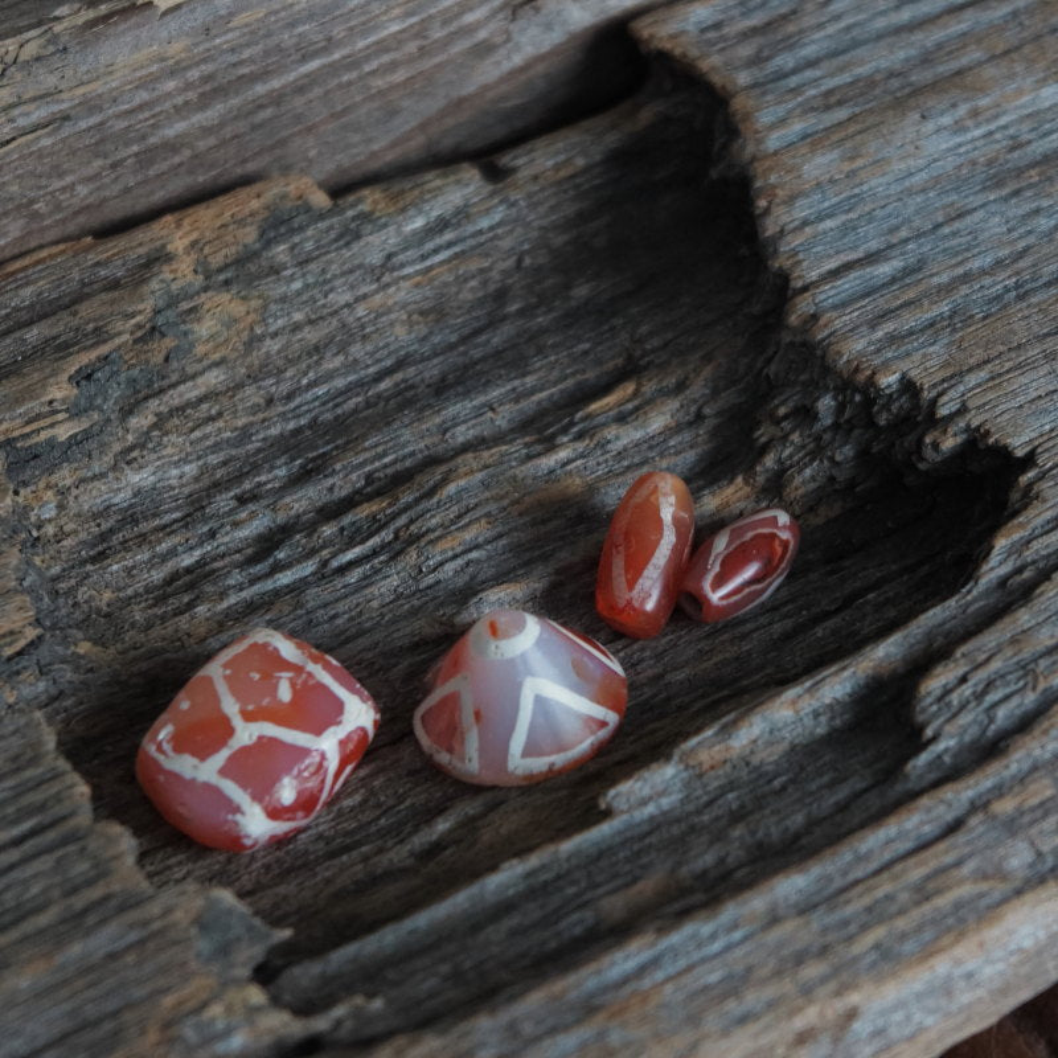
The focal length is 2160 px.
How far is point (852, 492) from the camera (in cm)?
15.7
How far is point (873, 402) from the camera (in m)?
0.154
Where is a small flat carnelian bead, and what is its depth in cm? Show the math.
Location: (255, 742)
Edge pixels: (160, 811), (348, 673)
Apparent size = sqrt((348 - 160)^2 + (811 - 673)^2) = 233 px
Real size ≈ 1.5 cm
Depth = focal length * real size / apparent size = 2160 * 1.5 / 233 = 13.9 cm
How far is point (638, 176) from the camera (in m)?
0.176
